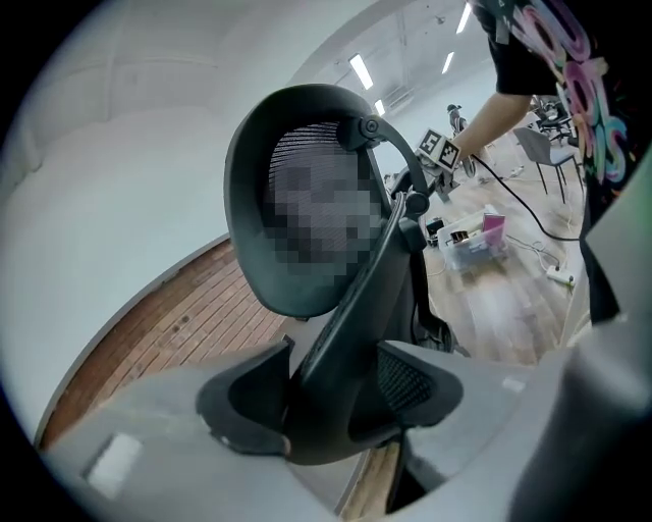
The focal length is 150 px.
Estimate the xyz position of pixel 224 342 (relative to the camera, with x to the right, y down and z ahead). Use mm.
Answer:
(-554, 413, 661)

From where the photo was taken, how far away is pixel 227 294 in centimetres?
77.5

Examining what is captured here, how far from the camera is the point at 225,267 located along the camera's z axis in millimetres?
821

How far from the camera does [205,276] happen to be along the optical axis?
2.353 feet

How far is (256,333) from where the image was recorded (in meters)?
0.797

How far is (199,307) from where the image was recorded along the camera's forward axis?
639 mm

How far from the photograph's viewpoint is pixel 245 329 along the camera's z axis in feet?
2.506

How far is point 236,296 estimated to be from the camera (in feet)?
2.653

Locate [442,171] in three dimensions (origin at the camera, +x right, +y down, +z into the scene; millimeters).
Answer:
(239, -195, 253)

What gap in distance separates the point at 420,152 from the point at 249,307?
102.7 cm

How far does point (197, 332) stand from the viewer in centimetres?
58.5

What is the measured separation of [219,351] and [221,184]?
3.431ft

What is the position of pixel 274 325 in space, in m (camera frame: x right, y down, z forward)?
(-0.349, 0.392, 0.896)

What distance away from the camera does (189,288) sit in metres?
0.639
